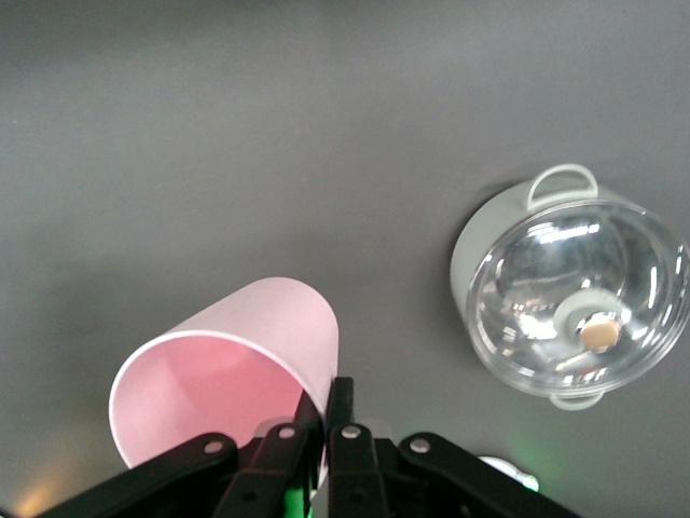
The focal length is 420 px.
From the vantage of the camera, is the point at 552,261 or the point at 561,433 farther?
the point at 561,433

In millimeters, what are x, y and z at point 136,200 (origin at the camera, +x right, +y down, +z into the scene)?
(-304, -87, 597)

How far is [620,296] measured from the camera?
0.53 m

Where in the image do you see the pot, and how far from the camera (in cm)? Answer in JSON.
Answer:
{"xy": [577, 309], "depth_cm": 41.7}

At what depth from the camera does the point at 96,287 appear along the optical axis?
655 mm

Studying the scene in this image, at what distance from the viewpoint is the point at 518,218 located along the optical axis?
44.1 cm

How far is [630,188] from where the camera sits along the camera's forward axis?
53.5cm

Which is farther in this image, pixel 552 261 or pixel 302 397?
pixel 552 261

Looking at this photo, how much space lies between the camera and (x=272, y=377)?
0.21 meters

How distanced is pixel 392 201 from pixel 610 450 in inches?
22.12

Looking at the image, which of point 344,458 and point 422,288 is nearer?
point 344,458

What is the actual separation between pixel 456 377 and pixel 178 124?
1.812 feet

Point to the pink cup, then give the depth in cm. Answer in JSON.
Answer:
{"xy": [221, 372], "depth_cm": 19.8}

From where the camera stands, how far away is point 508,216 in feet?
1.51

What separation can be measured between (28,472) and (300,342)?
1.00m

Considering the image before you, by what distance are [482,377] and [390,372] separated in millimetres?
145

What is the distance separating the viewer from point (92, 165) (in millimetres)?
583

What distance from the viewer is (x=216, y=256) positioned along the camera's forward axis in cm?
61.9

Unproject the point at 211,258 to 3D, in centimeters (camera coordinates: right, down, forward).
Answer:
(-20.3, -0.3, 62.1)
